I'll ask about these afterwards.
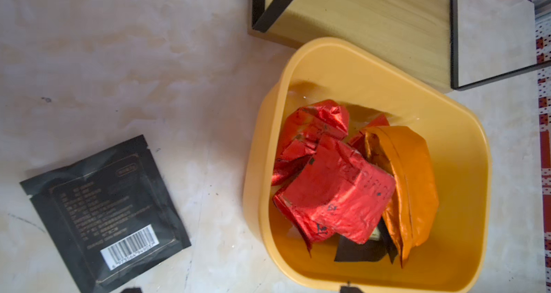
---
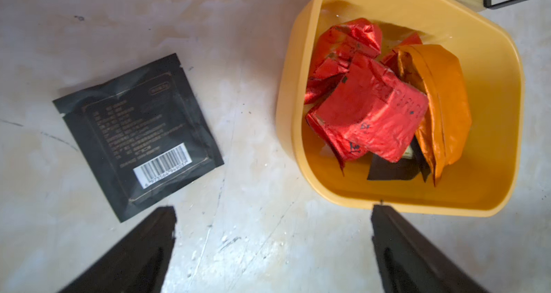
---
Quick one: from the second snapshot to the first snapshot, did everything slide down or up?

down

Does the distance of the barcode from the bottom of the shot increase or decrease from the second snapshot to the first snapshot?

decrease

